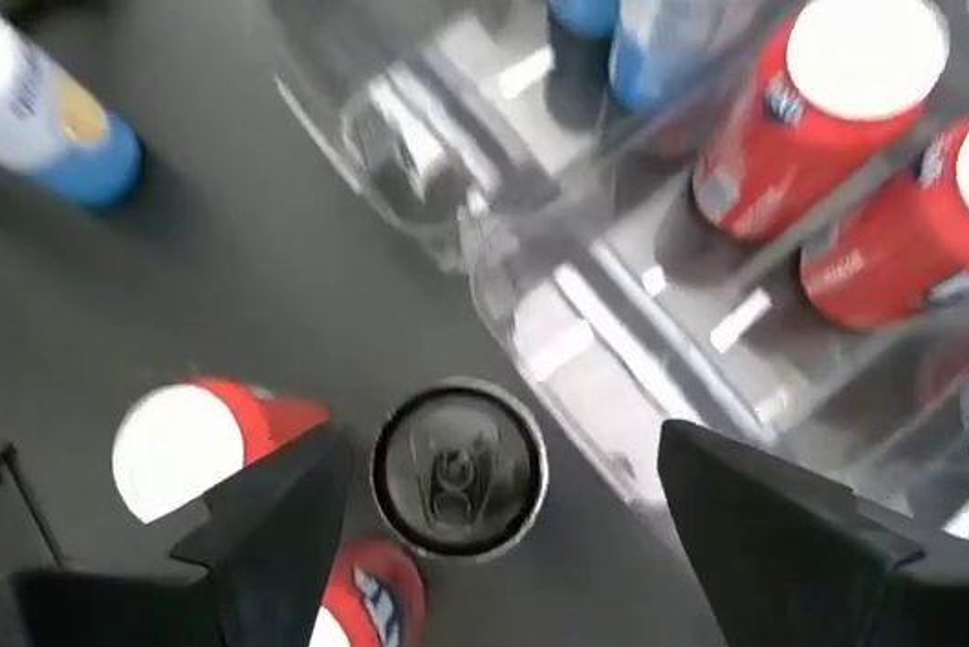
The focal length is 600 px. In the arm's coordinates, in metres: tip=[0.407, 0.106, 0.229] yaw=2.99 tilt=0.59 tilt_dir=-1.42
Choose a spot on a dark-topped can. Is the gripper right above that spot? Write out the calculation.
Dark-topped can: pixel (457, 466)
Going straight down, the gripper lands at: (530, 443)
Error right in the picture ≈ -0.023 m
Error up in the picture ≈ -0.007 m
Picture right, in the arm's axes = (cos(yaw), sin(yaw)) = (cos(2.99), sin(2.99)) = (-0.989, 0.151)
Picture up, in the arm's axes = (-sin(yaw), cos(yaw)) = (-0.151, -0.989)
Move = error right × picture right + error up × picture up = -0.023 × (-0.989, 0.151) + (-0.007) × (-0.151, -0.989) = (0.024, 0.003) m
Goal = tip + move = (0.407, 0.106) + (0.024, 0.003) = (0.431, 0.109) m
Distance to move = √(0.024² + 0.003²) = 0.024 m
Lined up (within 0.02 m)? 0.024 ≥ 0.02, so no
